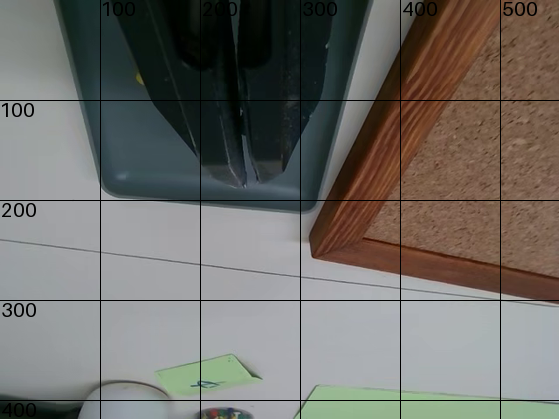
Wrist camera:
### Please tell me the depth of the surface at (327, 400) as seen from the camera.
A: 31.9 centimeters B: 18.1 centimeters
A

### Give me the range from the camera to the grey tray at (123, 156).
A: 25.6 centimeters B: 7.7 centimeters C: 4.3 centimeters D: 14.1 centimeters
D

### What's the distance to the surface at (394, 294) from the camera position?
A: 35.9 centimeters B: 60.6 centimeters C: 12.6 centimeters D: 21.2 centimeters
D

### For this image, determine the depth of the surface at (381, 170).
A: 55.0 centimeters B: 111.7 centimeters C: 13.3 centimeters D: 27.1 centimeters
C

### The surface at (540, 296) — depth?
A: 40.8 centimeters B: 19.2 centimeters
B

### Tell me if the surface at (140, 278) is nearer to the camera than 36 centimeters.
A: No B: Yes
B

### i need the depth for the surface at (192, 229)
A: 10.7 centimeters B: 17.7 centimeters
B

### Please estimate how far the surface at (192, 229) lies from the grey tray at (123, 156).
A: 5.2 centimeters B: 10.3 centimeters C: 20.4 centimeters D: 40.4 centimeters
A

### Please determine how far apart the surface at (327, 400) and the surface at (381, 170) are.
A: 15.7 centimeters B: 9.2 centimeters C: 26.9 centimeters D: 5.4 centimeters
C

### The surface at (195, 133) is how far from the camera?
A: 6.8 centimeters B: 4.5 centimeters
A

